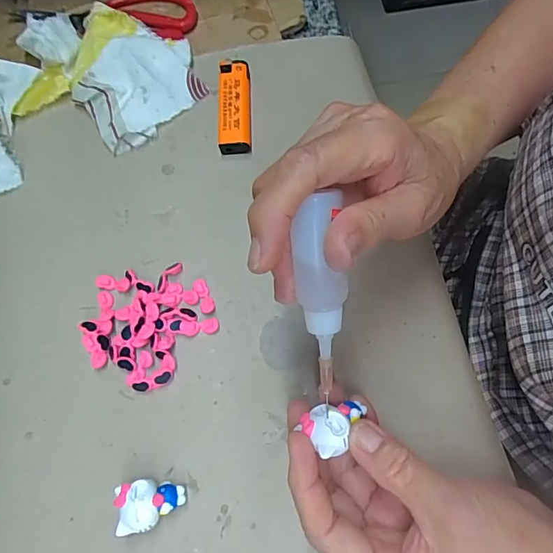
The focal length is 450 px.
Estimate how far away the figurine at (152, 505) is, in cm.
25.1
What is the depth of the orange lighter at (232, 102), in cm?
35.4
